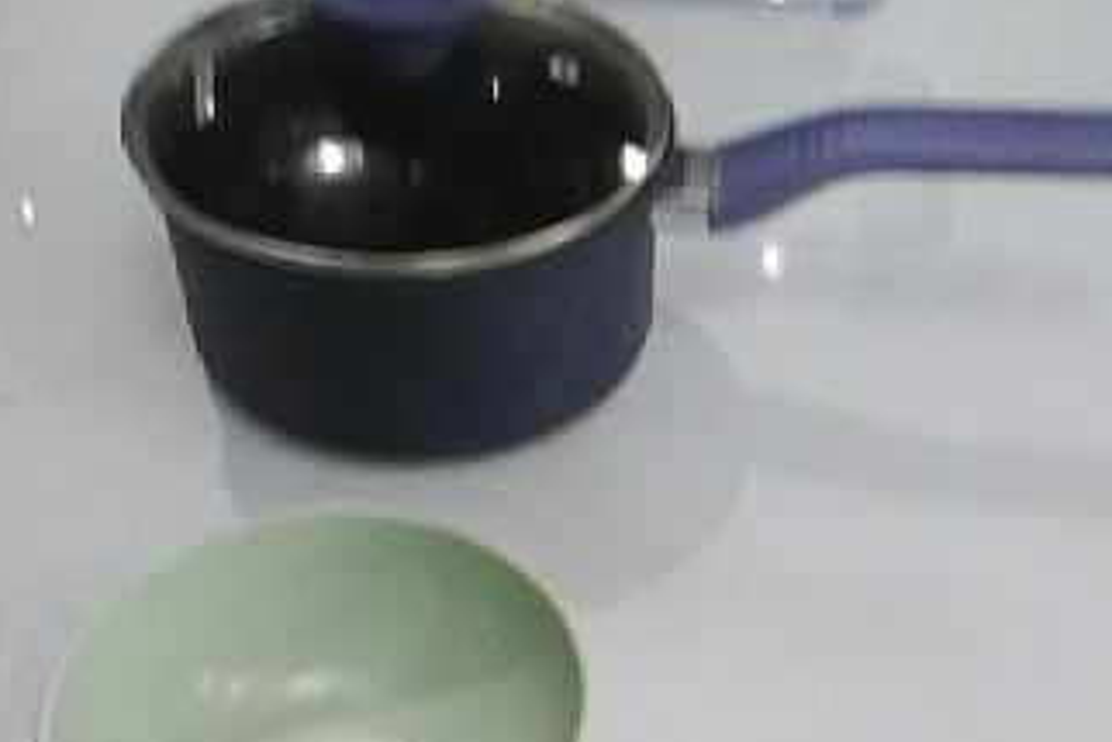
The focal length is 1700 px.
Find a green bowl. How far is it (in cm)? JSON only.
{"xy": [319, 716], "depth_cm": 50.1}
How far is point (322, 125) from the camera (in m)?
0.56
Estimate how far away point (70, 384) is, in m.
0.59
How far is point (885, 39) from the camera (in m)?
0.78
